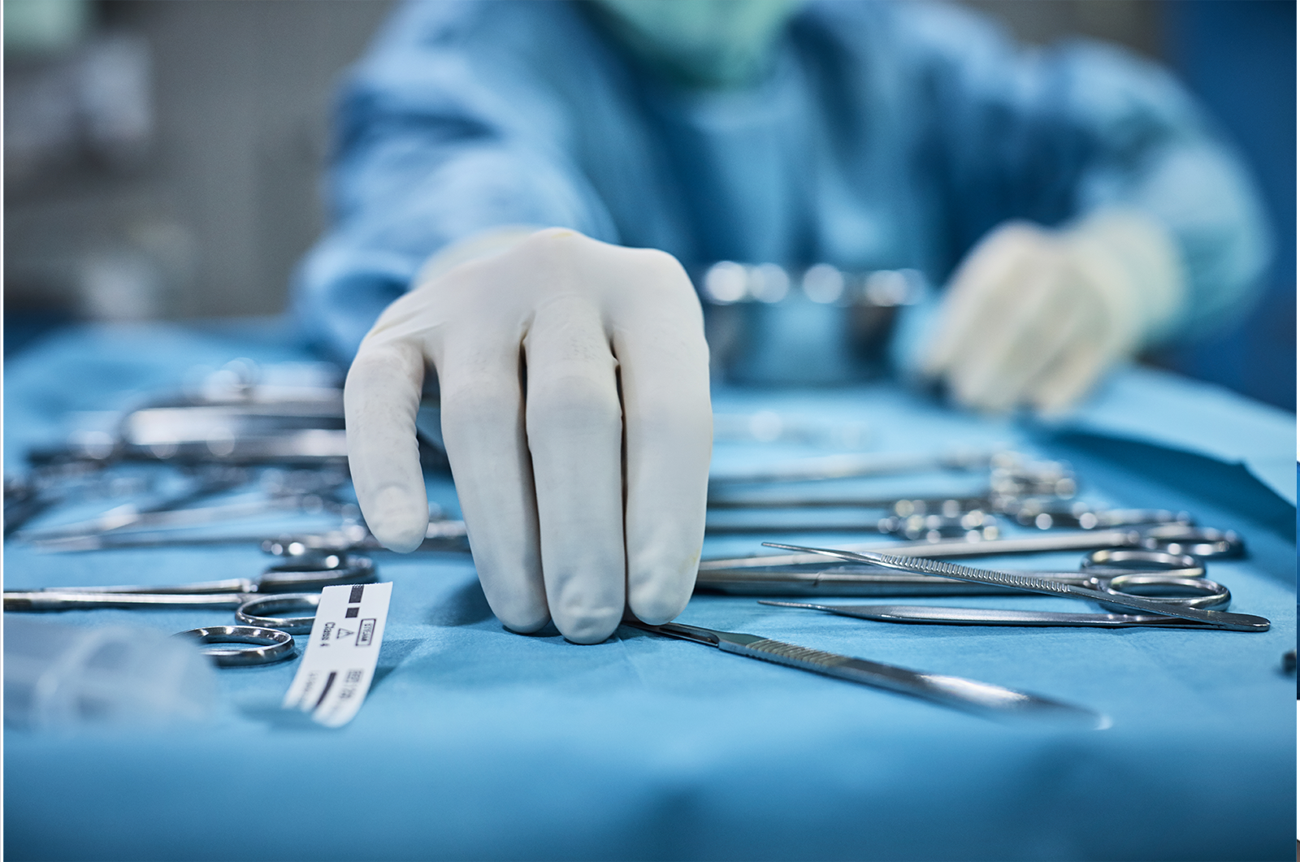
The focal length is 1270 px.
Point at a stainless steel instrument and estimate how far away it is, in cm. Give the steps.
Location: (886, 673)
Edges: (624, 623), (1108, 725)
Size in the image = sqrt((1108 - 624)**2 + (725 - 623)**2) = 495 px
Physical size ~ 10.6 cm
Depth = focal length * physical size / size in the image = 1270 * 10.6 / 495 = 27.2 cm
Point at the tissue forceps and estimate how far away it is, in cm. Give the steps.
Location: (929, 584)
Edges: (695, 584), (1226, 588)
Size in the image = sqrt((1226 - 695)**2 + (588 - 584)**2) = 531 px
Physical size ~ 14.1 cm
Depth = focal length * physical size / size in the image = 1270 * 14.1 / 531 = 33.7 cm
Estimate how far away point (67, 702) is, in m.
0.251
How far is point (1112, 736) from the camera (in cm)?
25.7
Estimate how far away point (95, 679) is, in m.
0.250
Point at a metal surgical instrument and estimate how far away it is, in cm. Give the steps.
Location: (1027, 543)
Edges: (699, 563), (1241, 539)
Size in the image = sqrt((1241 - 699)**2 + (563 - 539)**2) = 543 px
Physical size ~ 15.9 cm
Depth = focal length * physical size / size in the image = 1270 * 15.9 / 543 = 37.2 cm
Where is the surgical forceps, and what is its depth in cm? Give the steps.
Location: (1044, 585)
Edges: (767, 543), (1267, 624)
Size in the image = sqrt((1267 - 767)**2 + (624 - 543)**2) = 507 px
Physical size ~ 12.6 cm
Depth = focal length * physical size / size in the image = 1270 * 12.6 / 507 = 31.6 cm
